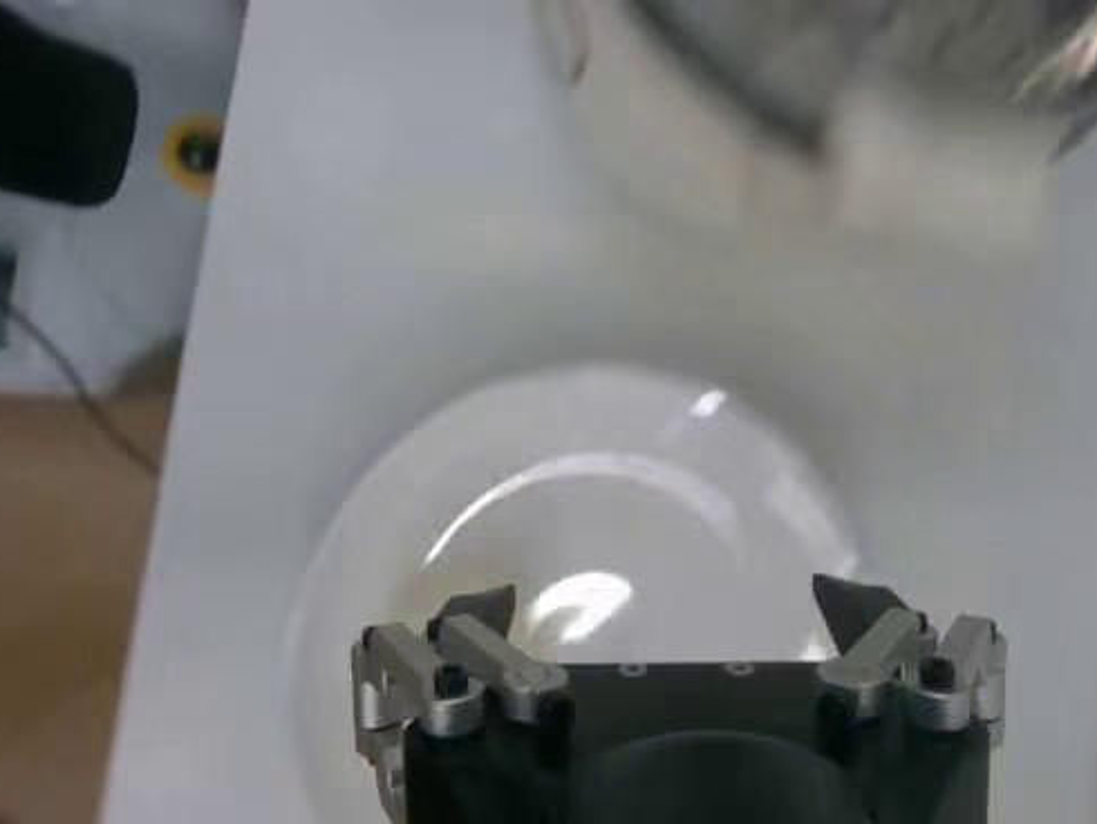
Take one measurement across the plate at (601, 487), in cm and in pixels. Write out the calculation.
Real size ≈ 29.1 cm
Opposite edges: (287, 660), (808, 463)
Size in pixels = √((808 − 287)² + (660 − 463)²) = 557 px
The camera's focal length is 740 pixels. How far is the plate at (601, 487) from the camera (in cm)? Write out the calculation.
Depth = focal length × real size / size in pixels = 740 × 29.1 / 557 = 38.7 cm
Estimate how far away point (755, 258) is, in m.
0.44
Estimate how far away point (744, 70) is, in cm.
26.0
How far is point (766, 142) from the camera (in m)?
0.28
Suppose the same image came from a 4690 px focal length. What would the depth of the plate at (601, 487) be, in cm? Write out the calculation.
Depth = focal length × real size / size in pixels = 4690 × 29.1 / 557 = 245.0 cm
